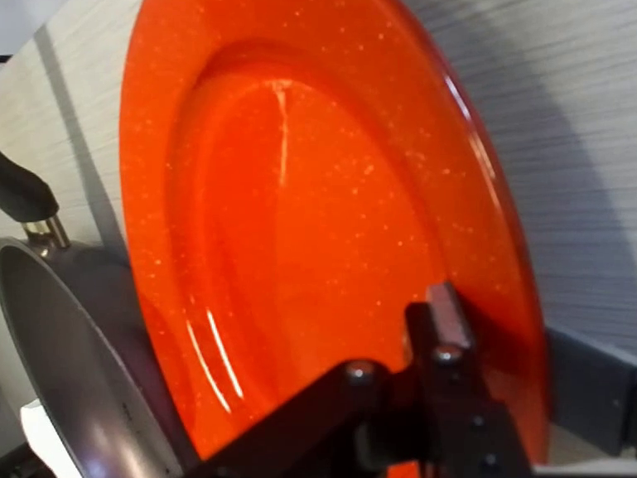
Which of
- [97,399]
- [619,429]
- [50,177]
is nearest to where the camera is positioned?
[619,429]

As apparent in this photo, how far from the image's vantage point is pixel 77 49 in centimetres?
36.0

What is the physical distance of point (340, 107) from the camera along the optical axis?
0.181m

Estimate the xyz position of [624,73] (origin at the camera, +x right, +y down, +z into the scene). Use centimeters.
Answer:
(7.0, -3.8, 13.6)

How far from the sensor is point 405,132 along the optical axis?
153 millimetres

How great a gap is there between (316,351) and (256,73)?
10.6cm

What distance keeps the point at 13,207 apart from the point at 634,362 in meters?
0.365

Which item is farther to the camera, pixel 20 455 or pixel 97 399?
pixel 20 455

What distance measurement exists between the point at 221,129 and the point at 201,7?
0.048 meters

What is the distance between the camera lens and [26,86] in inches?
17.74

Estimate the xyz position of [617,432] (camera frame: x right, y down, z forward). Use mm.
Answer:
(47, 31, 93)

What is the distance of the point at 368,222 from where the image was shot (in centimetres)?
19.1

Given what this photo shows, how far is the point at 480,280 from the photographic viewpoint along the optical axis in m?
0.144

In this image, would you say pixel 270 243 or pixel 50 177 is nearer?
pixel 270 243

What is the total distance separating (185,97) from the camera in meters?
0.224

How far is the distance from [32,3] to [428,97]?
723 mm

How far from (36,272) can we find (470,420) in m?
0.469

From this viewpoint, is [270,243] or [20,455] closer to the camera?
[270,243]

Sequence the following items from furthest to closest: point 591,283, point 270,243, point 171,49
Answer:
point 270,243 → point 171,49 → point 591,283

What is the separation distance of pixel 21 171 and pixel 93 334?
8.36 inches

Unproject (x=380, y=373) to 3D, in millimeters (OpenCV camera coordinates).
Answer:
(13, 27, 121)

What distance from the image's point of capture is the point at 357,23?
148mm

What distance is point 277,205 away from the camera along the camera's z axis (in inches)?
8.83
